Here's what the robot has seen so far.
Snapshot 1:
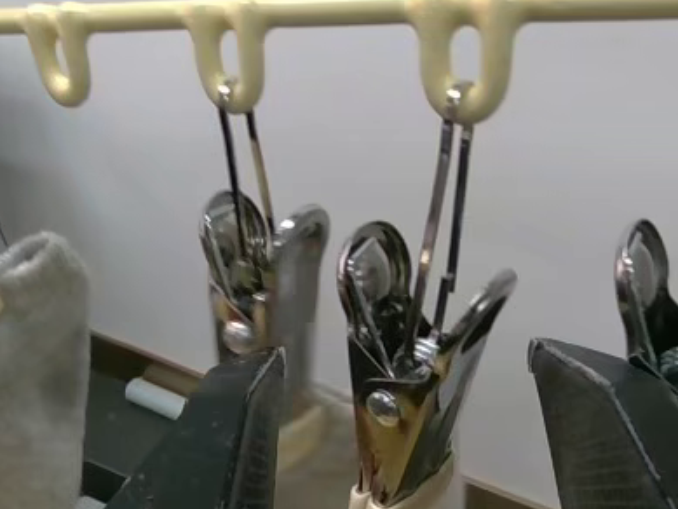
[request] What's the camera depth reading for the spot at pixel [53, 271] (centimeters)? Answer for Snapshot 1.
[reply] 20.3
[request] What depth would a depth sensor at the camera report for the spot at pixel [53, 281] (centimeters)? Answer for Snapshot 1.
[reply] 20.3
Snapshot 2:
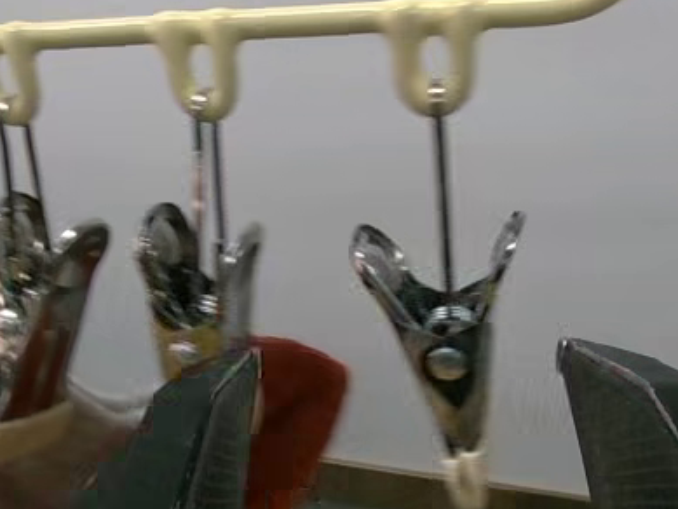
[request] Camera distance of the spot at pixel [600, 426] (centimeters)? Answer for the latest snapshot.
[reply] 9.3
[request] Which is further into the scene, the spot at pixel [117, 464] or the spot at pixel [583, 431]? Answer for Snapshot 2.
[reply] spot at pixel [583, 431]
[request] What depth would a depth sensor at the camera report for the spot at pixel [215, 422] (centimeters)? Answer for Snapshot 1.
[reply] 7.7
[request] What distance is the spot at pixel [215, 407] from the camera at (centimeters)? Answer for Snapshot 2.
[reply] 8.1
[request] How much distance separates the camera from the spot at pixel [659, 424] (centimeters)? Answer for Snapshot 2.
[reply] 7.5
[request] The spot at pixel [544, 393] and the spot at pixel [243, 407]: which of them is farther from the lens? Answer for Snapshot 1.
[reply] spot at pixel [544, 393]
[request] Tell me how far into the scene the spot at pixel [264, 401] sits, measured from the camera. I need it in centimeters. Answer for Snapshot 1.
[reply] 8.7
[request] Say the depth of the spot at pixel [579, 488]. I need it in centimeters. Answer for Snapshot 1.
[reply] 8.6
